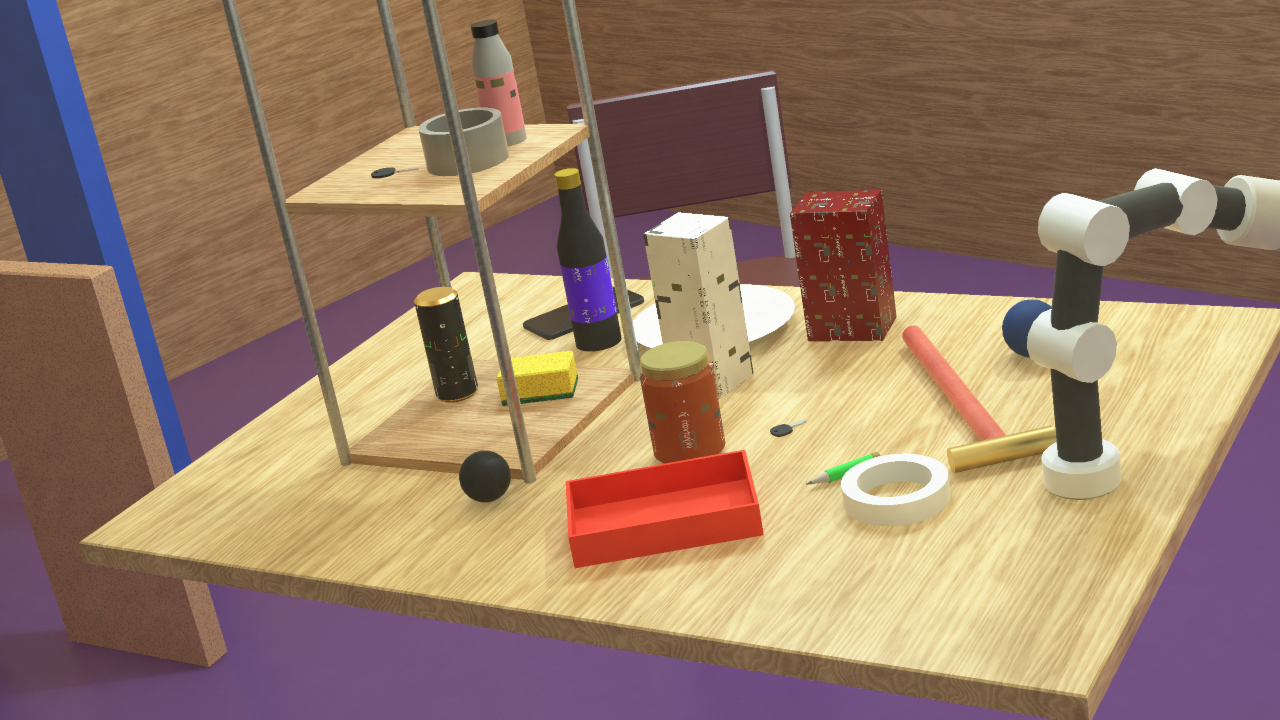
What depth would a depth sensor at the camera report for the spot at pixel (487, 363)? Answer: approx. 2.37 m
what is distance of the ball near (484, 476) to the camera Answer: approx. 2.01 m
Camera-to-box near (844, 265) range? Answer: approx. 2.24 m
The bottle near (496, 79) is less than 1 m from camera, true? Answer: no
